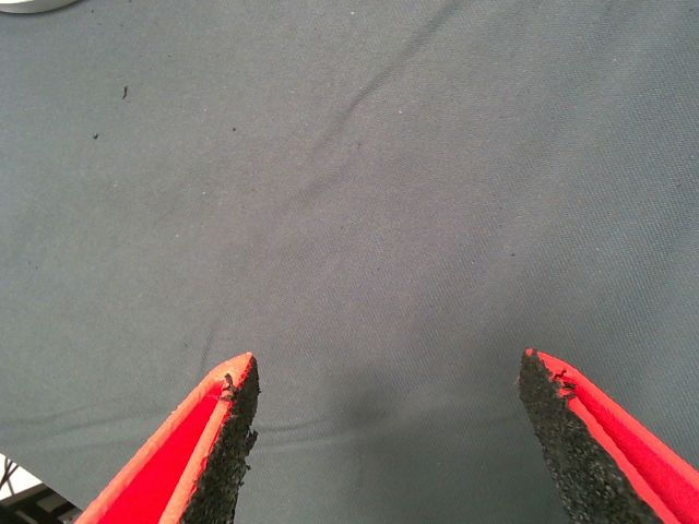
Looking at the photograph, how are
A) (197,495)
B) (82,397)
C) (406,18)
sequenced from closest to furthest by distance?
(197,495) < (406,18) < (82,397)

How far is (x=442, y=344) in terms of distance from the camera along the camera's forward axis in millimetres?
163

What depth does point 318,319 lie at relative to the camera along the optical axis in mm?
170

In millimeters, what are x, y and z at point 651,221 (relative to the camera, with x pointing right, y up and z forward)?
(107, 18, 151)

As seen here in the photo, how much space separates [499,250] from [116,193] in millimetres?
161

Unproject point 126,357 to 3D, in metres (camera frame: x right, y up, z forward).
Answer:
(-0.100, -0.038, 0.182)

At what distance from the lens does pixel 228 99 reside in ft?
0.565

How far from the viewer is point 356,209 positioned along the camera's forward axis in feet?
0.546

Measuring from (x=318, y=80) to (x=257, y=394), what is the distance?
4.96 inches

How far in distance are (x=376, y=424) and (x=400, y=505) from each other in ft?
0.113

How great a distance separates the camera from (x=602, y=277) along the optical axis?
0.154 metres

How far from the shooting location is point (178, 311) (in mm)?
178

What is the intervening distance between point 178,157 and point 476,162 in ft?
0.399

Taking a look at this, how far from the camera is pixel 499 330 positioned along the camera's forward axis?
159mm

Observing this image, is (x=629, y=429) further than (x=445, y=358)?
No

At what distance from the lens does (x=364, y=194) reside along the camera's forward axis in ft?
0.544

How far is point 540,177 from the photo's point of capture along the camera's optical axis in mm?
156

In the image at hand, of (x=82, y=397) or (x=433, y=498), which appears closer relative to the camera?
(x=433, y=498)

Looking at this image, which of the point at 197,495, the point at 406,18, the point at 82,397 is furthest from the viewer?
the point at 82,397

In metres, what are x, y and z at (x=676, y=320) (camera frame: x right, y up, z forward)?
(0.116, -0.018, 0.151)

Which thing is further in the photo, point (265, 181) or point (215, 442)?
point (265, 181)

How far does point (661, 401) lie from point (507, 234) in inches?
3.25

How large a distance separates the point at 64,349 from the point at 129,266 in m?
0.050
